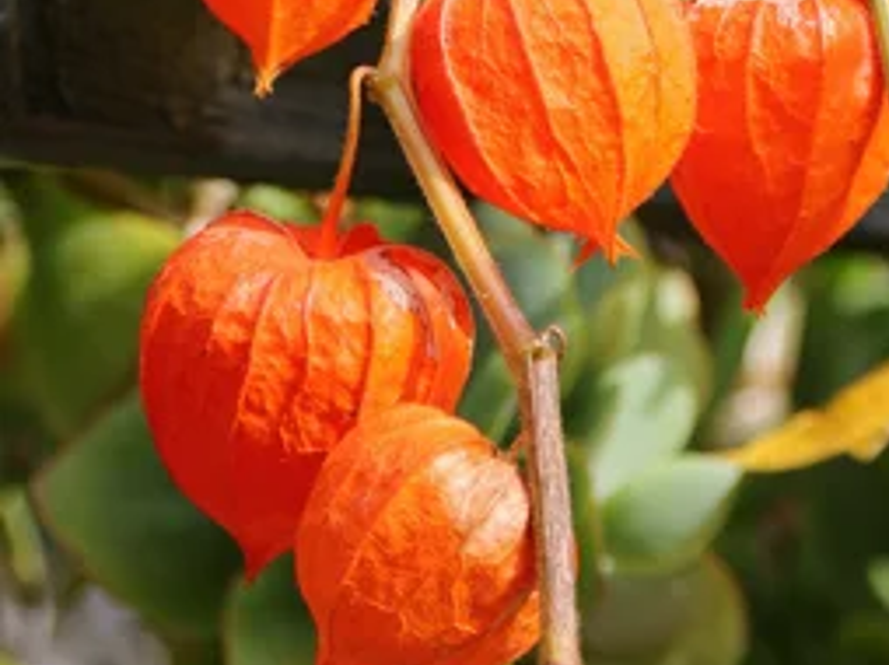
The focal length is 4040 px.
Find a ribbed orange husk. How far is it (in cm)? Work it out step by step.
Location: (288, 362)
Edge pixels: (166, 463), (425, 253)
Size in pixels = √((425 - 166)² + (463 - 253)²) = 333 px
Physical size ≈ 4.9 cm
Depth = focal length × physical size / size in pixels = 4040 × 4.9 / 333 = 59.4 cm
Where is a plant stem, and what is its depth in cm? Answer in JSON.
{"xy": [509, 323], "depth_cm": 58.8}
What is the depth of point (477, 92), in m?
0.593
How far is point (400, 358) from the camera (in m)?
0.597
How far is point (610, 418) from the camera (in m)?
0.720
